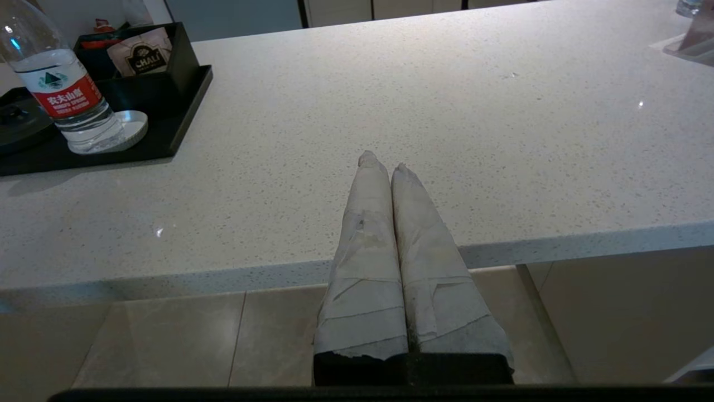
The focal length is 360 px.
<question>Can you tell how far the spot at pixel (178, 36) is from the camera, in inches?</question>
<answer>The camera is separated from the spot at pixel (178, 36) by 20.2 inches.</answer>
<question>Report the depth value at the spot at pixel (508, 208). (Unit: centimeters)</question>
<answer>From the viewpoint of this photo, the spot at pixel (508, 208) is 32.1 centimeters away.</answer>
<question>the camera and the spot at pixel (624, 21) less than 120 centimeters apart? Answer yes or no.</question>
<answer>yes</answer>
